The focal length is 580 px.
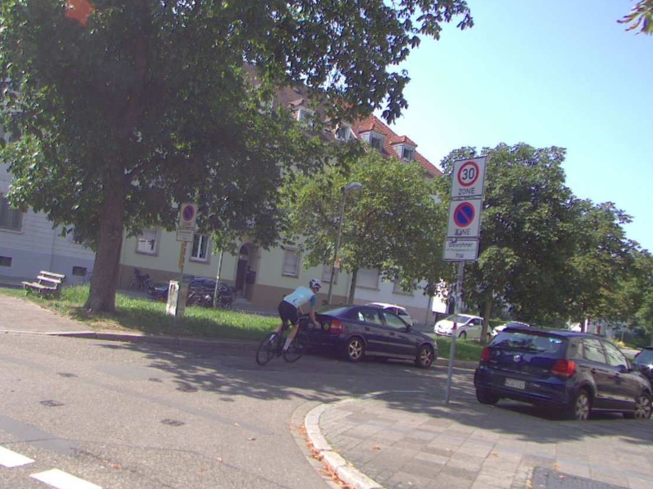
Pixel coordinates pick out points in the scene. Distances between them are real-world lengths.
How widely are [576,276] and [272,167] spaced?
1775 centimetres

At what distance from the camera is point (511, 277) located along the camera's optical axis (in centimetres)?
2948

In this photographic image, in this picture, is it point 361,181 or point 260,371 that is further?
point 361,181

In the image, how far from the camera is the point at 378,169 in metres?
20.7

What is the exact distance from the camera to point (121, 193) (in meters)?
14.0

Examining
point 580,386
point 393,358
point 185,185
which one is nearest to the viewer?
point 580,386

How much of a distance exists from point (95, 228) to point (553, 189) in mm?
20281

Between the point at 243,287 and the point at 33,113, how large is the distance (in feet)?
88.1

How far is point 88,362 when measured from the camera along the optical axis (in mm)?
8333

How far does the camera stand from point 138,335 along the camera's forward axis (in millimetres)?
12325

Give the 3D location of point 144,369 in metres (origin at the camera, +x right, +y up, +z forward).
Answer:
(-2.75, -1.82, 8.43)

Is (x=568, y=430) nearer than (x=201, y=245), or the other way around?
(x=568, y=430)

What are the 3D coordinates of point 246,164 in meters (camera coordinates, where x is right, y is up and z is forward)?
(-2.03, 1.92, 14.53)

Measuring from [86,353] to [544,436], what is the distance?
6815mm

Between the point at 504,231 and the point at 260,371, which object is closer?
the point at 260,371

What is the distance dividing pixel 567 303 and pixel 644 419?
1971cm

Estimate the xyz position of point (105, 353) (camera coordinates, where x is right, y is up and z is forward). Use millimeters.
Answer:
(-3771, -1790, 9407)

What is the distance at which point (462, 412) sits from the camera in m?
8.83

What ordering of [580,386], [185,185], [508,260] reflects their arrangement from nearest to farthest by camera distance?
[580,386] → [185,185] → [508,260]

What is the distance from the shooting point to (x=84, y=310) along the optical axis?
1392 cm

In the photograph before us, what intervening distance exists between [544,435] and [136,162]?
9801mm

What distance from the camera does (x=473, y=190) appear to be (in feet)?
31.2

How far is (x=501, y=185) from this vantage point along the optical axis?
26162 mm
